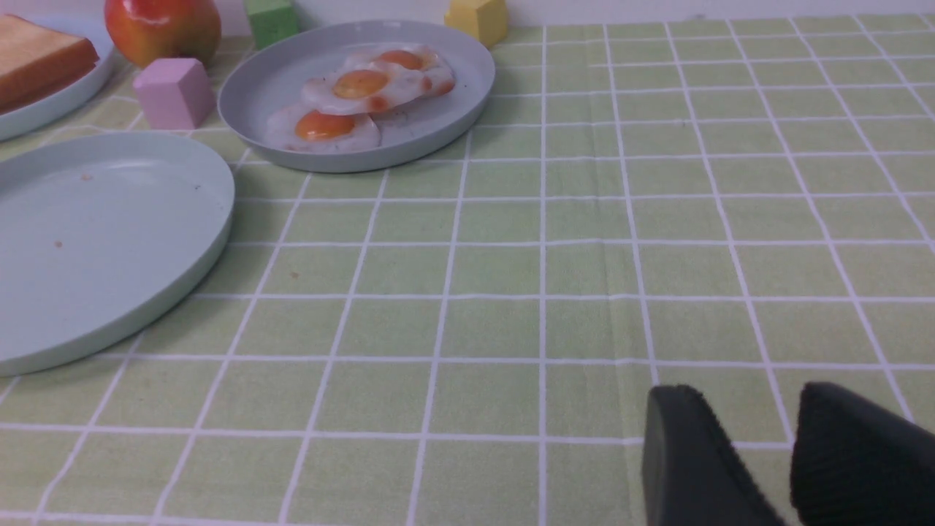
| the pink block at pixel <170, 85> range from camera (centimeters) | 43.3 |
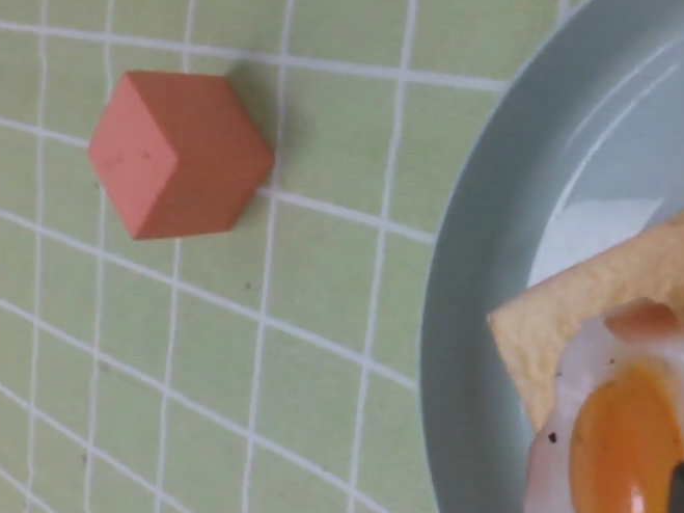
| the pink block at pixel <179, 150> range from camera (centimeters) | 26.5 |
